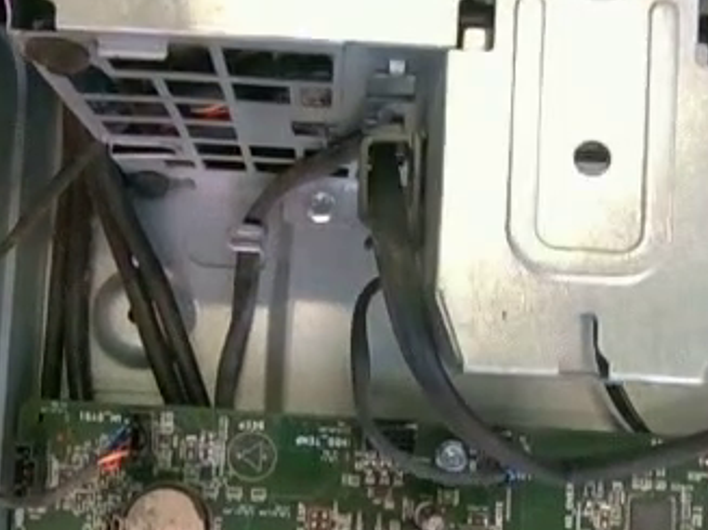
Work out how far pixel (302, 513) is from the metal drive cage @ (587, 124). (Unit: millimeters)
They're about 120 mm apart.
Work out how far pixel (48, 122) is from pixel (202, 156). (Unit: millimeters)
They're about 42 mm apart.
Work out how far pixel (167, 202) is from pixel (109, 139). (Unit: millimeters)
They're about 35 mm apart.
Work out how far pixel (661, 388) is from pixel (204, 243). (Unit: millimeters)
They're about 130 mm apart.
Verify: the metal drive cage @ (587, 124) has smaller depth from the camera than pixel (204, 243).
yep
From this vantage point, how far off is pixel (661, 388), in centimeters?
The depth is 23.1 cm.
